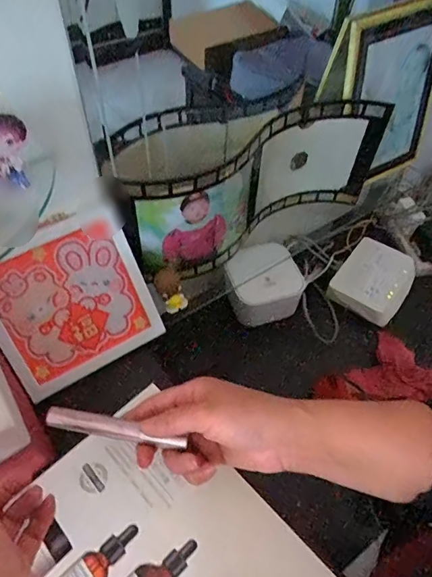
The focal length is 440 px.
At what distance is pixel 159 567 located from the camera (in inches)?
13.53

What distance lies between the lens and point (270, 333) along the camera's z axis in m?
0.758

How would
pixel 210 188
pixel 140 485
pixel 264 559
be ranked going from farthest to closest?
1. pixel 210 188
2. pixel 140 485
3. pixel 264 559

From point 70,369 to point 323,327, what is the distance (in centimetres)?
42.7

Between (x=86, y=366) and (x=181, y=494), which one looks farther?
(x=86, y=366)

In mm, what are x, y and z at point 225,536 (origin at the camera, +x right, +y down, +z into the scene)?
(8, 202, 356)

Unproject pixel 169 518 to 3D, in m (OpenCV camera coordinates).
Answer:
(-0.039, 0.192, 0.365)

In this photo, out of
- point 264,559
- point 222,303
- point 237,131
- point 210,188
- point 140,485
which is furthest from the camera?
point 222,303

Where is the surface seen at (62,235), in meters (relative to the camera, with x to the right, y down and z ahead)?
(-0.176, -0.061, 0.499)

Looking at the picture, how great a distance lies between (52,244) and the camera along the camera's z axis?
1.632ft

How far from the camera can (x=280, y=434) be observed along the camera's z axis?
0.996 feet

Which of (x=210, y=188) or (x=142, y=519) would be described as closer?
(x=142, y=519)

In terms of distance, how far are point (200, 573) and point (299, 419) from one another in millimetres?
153

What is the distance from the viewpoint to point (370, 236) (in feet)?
2.961

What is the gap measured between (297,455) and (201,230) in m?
0.326

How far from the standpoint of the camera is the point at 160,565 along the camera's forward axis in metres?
0.345

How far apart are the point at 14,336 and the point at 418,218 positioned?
2.644ft

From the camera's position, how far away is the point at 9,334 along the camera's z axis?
0.488m

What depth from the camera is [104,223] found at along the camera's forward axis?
0.516 meters

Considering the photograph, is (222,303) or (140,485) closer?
(140,485)

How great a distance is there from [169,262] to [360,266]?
410mm

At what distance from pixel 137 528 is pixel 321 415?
0.605ft

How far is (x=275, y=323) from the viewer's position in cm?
75.3
